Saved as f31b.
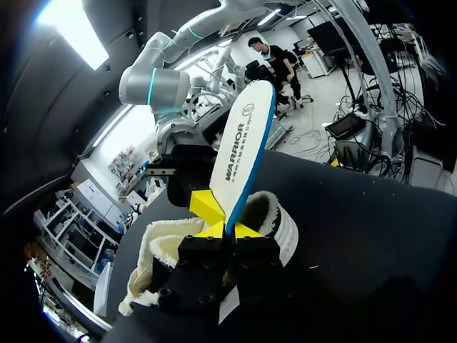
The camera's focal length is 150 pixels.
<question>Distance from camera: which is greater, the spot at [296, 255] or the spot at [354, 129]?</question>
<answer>The spot at [354, 129].</answer>
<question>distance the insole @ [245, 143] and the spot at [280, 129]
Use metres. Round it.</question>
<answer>Roughly 1.79 metres.</answer>
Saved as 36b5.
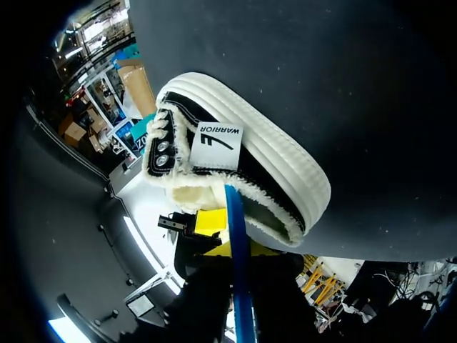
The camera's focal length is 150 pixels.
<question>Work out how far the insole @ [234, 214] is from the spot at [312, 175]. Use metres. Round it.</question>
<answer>Roughly 0.06 metres.</answer>
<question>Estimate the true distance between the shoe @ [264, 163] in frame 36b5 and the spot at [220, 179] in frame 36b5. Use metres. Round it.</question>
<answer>Roughly 0.03 metres.</answer>
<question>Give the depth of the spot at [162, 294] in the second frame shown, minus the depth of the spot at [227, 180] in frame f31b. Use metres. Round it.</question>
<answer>2.33 metres.</answer>
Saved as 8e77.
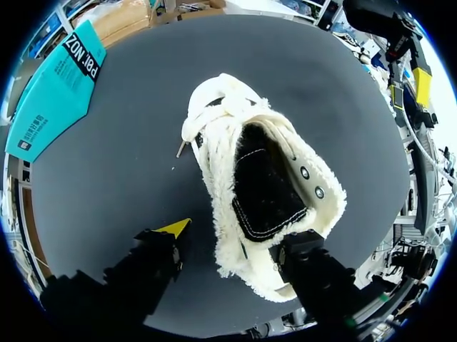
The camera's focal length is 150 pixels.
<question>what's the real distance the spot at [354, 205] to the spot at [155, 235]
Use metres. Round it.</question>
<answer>Roughly 0.27 metres.</answer>
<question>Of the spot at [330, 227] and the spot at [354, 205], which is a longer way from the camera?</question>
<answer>The spot at [354, 205].</answer>
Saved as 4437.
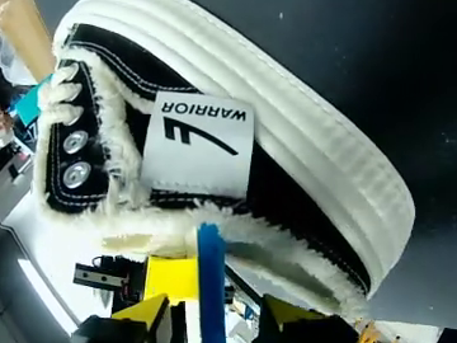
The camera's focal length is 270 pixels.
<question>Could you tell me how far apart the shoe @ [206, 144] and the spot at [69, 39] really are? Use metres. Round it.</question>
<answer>Roughly 0.12 metres.</answer>
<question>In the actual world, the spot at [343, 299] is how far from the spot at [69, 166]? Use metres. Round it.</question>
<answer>Roughly 0.13 metres.</answer>
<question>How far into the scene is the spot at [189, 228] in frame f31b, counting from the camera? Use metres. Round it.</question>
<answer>Roughly 0.13 metres.</answer>
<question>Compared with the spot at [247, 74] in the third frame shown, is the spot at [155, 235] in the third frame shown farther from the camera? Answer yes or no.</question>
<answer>No.</answer>
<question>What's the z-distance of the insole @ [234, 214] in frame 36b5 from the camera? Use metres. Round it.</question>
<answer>Roughly 0.10 metres.</answer>
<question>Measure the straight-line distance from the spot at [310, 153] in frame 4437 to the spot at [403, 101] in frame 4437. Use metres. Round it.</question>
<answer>Roughly 0.04 metres.</answer>
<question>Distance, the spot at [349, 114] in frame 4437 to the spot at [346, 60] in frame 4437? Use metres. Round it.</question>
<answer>Roughly 0.02 metres.</answer>
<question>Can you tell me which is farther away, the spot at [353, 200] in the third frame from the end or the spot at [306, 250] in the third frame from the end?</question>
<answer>The spot at [306, 250] in the third frame from the end.</answer>
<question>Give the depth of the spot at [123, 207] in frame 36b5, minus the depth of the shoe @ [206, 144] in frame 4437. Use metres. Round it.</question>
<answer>2.97 metres.</answer>
